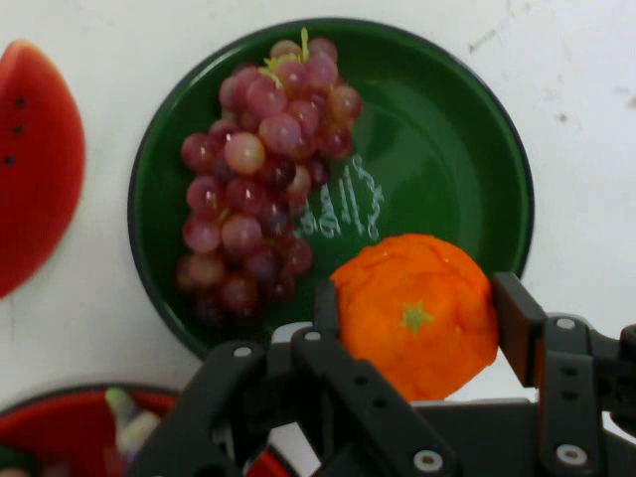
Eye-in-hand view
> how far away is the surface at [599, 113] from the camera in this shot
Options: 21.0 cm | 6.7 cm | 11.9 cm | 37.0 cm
37.0 cm
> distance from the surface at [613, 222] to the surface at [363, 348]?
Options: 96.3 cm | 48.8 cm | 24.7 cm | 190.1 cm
24.7 cm
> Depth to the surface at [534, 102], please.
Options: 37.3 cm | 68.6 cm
37.3 cm
